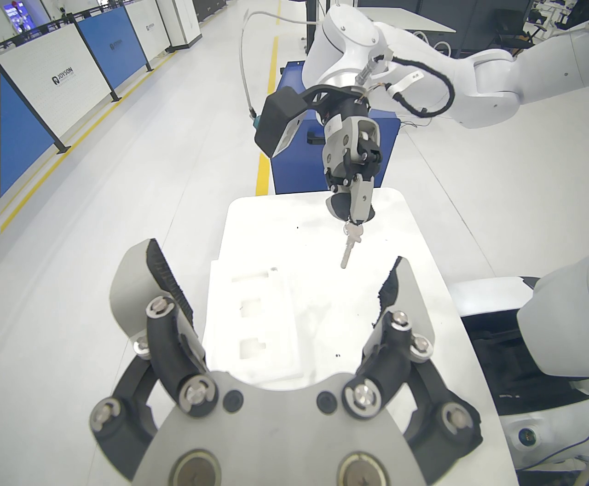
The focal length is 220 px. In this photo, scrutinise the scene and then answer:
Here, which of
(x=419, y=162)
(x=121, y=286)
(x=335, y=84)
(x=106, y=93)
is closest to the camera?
(x=121, y=286)

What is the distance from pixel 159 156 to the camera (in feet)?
7.08

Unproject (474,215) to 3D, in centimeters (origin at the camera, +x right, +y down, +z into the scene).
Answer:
(132.5, -21.5, 145.5)

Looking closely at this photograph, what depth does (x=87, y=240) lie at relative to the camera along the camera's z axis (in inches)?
62.67

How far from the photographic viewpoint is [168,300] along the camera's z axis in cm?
8.8

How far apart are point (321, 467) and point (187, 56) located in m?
6.12

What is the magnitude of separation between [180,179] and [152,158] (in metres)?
0.57

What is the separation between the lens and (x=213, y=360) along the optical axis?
1.475 feet

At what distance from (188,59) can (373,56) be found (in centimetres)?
558.7

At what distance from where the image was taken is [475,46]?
9.894 ft

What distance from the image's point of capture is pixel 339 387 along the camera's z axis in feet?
0.20

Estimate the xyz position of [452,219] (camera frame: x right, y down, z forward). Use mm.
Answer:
(1163, -188, 1456)

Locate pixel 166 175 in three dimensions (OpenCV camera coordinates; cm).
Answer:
(-104.6, -64.8, 195.8)

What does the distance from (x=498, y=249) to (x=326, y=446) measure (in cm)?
182.1

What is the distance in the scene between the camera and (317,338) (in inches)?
19.41

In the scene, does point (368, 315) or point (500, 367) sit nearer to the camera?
point (368, 315)

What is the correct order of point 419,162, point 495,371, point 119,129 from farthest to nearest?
point 119,129 > point 419,162 > point 495,371

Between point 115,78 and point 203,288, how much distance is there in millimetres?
4170

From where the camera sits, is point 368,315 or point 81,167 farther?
point 81,167

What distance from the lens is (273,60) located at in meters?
3.54

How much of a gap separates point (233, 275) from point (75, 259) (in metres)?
1.64

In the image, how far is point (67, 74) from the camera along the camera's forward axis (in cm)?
246.9

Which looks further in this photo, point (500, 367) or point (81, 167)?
point (81, 167)
